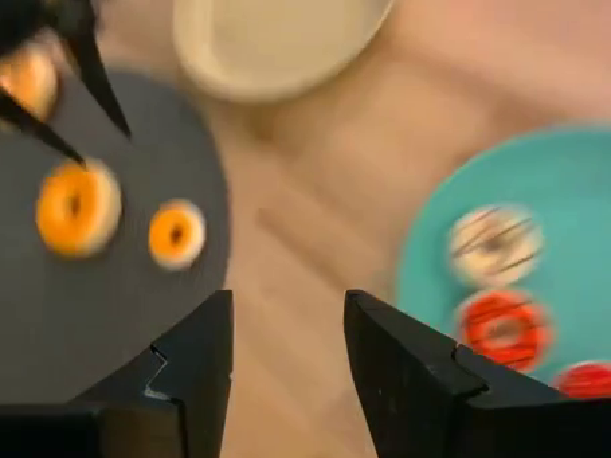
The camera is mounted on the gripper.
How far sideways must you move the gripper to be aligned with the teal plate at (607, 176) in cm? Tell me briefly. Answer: Looks like 19.4 centimetres right.
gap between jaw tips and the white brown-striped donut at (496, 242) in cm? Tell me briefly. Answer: Roughly 19.4 centimetres.
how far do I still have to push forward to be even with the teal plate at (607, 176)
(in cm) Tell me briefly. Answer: About 15.3 centimetres.
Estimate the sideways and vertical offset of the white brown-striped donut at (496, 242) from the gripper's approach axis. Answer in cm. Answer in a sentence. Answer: Move the gripper 12.9 centimetres right and 3.6 centimetres down.
